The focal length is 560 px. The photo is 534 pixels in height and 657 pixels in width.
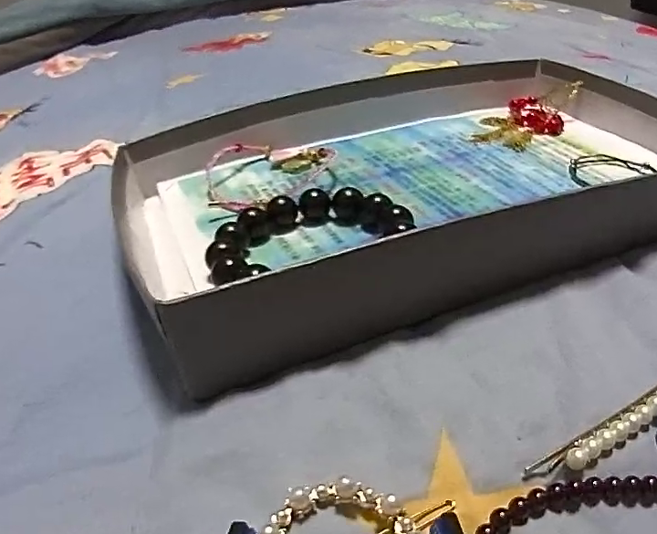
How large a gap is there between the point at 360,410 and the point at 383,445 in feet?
0.045

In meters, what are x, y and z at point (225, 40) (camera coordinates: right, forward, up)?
(-0.149, 0.778, 0.341)

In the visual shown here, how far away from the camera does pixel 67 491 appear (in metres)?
0.135

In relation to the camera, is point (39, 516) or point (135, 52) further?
point (135, 52)

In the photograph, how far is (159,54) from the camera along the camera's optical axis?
763 millimetres

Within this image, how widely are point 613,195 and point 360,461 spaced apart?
13.5 centimetres

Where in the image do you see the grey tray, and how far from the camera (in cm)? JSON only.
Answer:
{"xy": [437, 274], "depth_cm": 17.5}

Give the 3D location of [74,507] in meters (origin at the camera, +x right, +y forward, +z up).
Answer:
(-0.070, 0.130, -0.061)

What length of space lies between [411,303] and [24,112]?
1.994 ft

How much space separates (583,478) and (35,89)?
2.659ft

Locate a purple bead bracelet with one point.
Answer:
(639, 517)

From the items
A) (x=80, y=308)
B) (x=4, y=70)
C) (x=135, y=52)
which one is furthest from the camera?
(x=4, y=70)

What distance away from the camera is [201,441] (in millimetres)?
147

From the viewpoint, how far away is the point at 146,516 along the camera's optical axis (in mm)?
127

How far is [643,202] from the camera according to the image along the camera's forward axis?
197 mm

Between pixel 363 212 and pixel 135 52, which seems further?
pixel 135 52

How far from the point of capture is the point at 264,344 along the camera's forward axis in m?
0.161

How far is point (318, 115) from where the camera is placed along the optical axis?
334 mm

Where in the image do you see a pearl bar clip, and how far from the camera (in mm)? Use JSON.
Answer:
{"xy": [630, 425], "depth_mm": 136}

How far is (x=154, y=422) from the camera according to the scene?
0.159 metres

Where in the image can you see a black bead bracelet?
(310,220)
